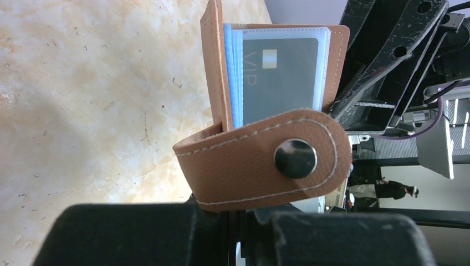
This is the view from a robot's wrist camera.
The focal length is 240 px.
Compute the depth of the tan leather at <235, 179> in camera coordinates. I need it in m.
0.063
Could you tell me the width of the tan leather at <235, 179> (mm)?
22
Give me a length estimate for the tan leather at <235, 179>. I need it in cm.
4.4
